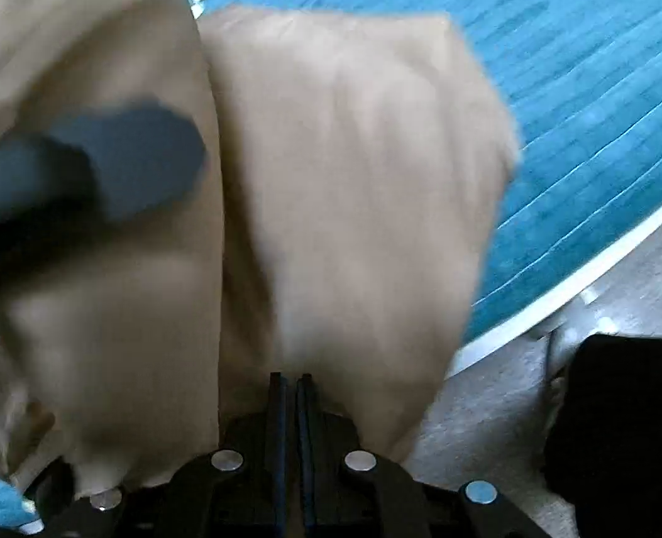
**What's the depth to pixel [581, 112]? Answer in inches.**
5.7 in.

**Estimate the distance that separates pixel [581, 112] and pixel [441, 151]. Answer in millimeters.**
91 mm.

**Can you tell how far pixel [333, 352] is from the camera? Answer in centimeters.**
11.3 cm.

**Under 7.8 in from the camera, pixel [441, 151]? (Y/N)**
Y.

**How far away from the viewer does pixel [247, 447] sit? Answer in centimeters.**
8.2 cm.

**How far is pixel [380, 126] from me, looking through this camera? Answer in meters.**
0.123 m.

